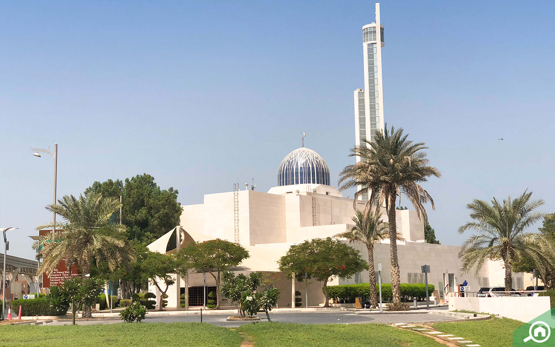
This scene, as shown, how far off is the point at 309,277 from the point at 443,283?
29257 mm

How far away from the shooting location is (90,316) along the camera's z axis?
36.3m

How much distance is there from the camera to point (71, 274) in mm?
39844

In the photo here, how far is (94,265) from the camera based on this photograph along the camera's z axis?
53.8 meters

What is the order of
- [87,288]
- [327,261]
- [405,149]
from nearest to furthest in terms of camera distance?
[87,288]
[405,149]
[327,261]

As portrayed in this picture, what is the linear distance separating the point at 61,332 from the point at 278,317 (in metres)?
15.2

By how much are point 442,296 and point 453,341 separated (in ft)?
182

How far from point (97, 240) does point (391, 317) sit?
60.5ft

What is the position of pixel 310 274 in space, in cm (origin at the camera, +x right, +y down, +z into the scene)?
(273, 825, 4928)

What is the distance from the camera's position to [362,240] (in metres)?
46.2

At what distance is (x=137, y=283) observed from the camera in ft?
178

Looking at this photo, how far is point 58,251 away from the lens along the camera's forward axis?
122 ft

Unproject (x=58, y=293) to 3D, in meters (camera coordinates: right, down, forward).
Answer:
(-10.22, 5.57, 28.03)

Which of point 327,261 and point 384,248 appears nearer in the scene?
point 327,261

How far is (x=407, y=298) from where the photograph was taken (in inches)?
2265

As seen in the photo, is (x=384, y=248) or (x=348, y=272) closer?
(x=348, y=272)

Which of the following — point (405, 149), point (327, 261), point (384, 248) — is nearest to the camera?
point (405, 149)

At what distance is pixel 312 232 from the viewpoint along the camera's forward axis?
70000mm

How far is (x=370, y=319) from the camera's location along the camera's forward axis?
99.0ft

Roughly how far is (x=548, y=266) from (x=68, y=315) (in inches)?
1349

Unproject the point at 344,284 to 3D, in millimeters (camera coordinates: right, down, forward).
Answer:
(6132, 10138, 54906)

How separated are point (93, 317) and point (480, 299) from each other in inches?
901
